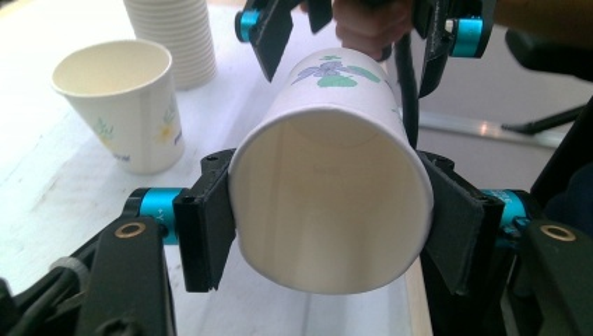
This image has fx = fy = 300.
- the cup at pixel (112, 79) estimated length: 3.7in.
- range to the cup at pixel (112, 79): 8.8in.
